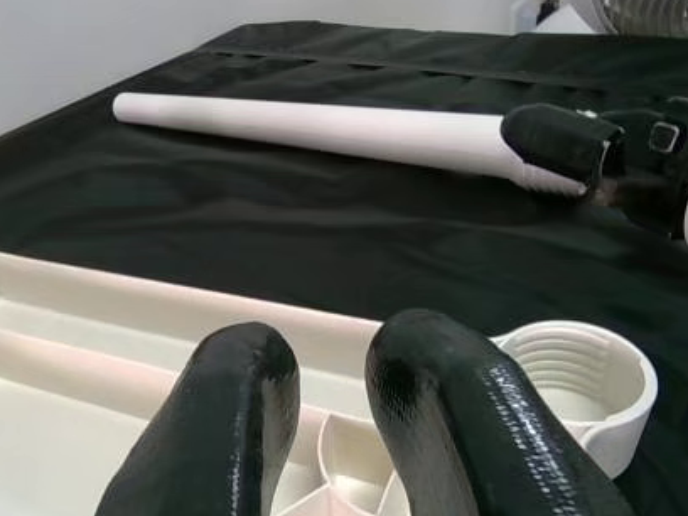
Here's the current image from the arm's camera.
1. What's the camera's distance to point 161,349?
A) 16.6 cm
B) 32.6 cm
B
2. What's the camera's distance to point 311,81?
A) 74.5 cm
B) 536.8 cm
C) 278.0 cm
D) 143.9 cm
A
3. What's the camera's distance to point 262,331?
A) 18.5 cm
B) 9.3 cm
C) 37.1 cm
B
4. What's the camera's distance to point 149,96?
A) 38.0 cm
B) 22.5 cm
C) 13.3 cm
D) 64.2 cm
D
5. What's the camera's distance to point 39,444?
A) 27.7 cm
B) 56.3 cm
A
6. What's the camera's distance to point 388,115?
A) 49.3 cm
B) 105.3 cm
A
7. What is the Euclidean distance between point 555,181 and point 262,331?
A) 143.6 cm
B) 36.4 cm
C) 72.3 cm
D) 18.3 cm
B
